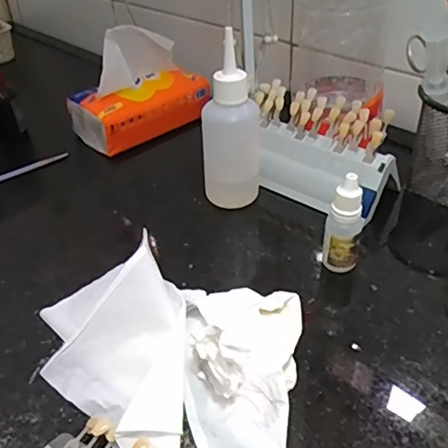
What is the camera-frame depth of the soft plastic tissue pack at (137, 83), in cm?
68.8
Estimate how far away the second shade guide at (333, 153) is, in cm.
44.4
